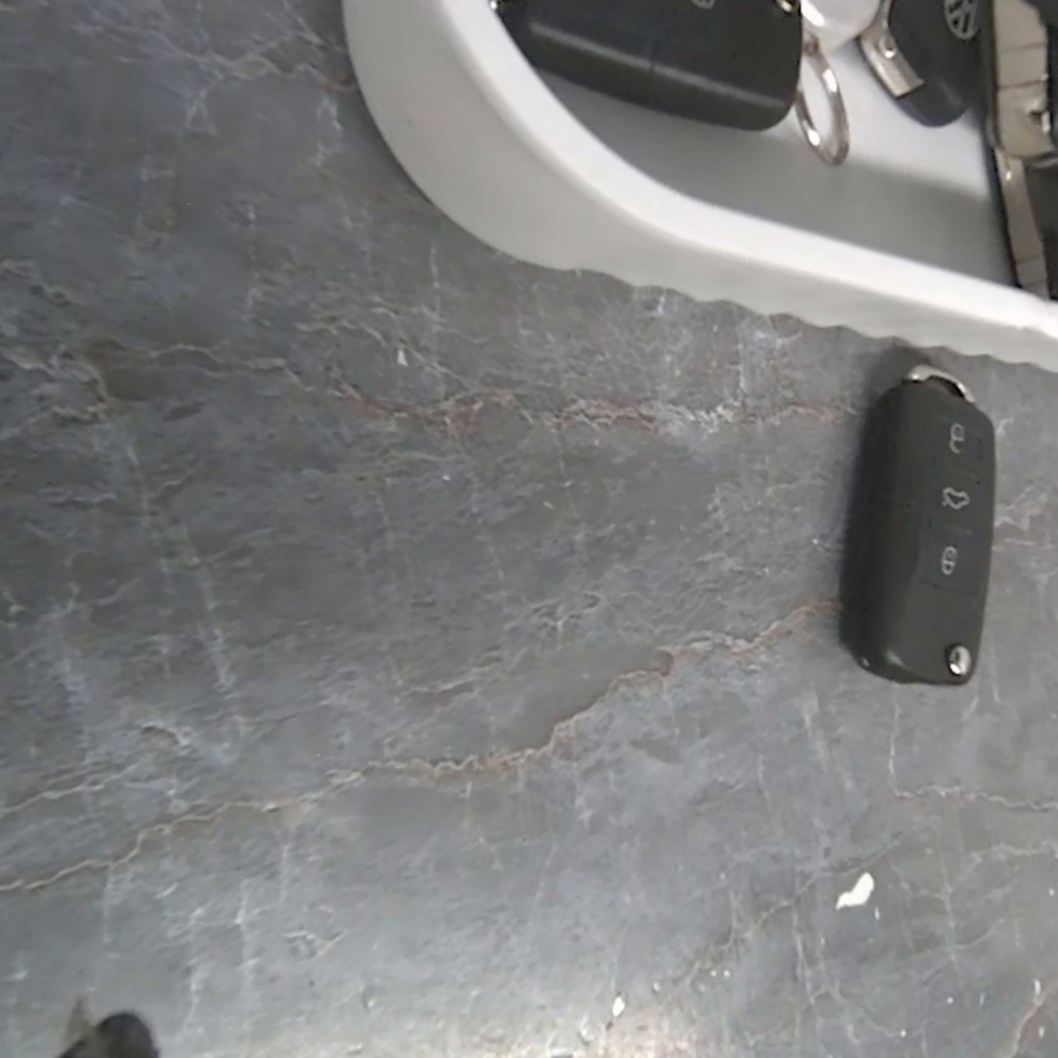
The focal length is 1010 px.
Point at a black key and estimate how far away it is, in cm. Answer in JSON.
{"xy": [914, 583], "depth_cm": 22.5}
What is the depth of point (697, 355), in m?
0.216
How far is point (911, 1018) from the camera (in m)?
0.242
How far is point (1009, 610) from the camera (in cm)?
26.3
